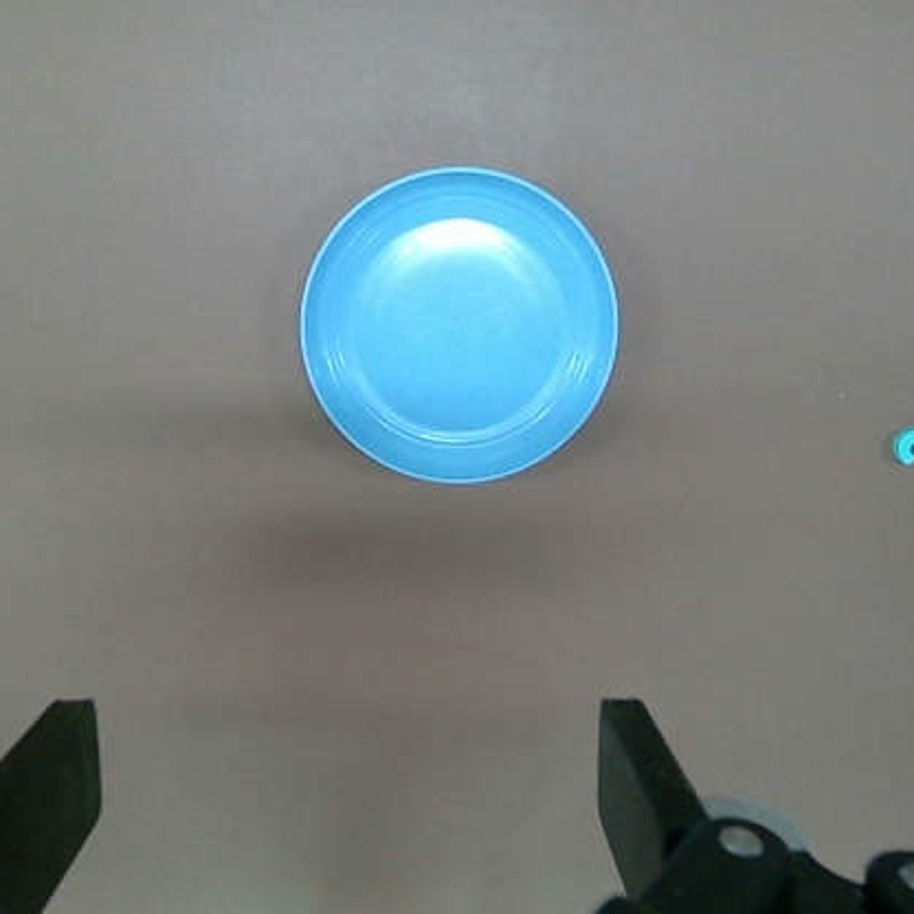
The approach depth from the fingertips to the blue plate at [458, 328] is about 39.3 centimeters.
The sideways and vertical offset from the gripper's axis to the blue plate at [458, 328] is 4.4 centimeters to the right and 7.2 centimeters up.
